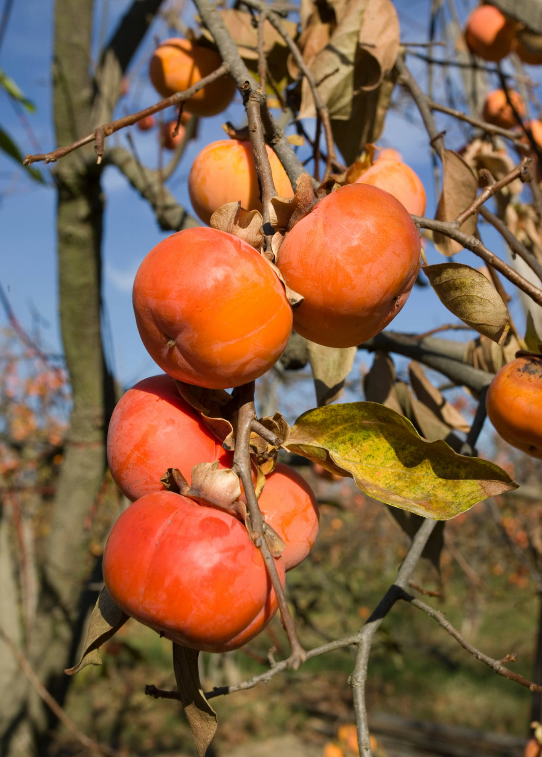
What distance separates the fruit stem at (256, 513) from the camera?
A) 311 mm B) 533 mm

A) 311 mm

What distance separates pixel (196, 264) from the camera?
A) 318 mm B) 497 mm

A) 318 mm

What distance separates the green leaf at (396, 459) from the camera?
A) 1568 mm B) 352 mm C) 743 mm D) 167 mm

B) 352 mm

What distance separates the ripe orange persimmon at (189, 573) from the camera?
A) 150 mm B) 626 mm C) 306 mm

C) 306 mm

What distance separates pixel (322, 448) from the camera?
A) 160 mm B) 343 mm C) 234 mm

B) 343 mm

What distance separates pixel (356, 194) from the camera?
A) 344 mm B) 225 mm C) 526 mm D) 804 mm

A) 344 mm

